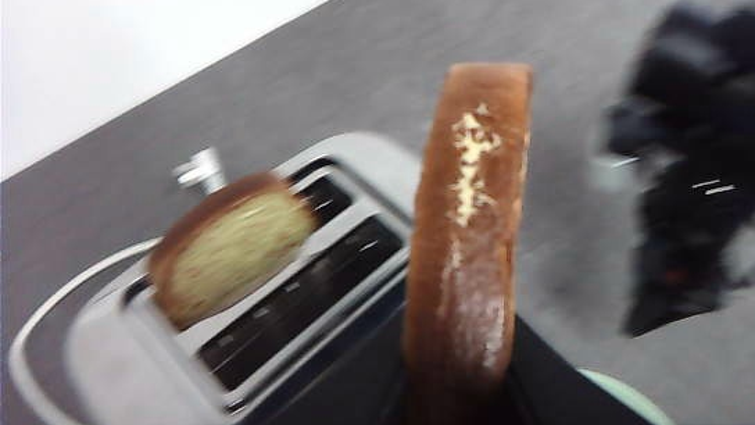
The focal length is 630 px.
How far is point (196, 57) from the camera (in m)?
0.791
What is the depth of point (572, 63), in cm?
79.5
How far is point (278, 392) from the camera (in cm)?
35.8
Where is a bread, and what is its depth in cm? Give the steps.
Pixel: (239, 238)
Edges: (196, 207), (256, 285)
Apparent size = sqrt((256 - 196)^2 + (285 - 207)^2) = 98 px
True size: about 6.4 cm
Distance = focal length * true size / apparent size = 630 * 6.4 / 98 = 41.1 cm
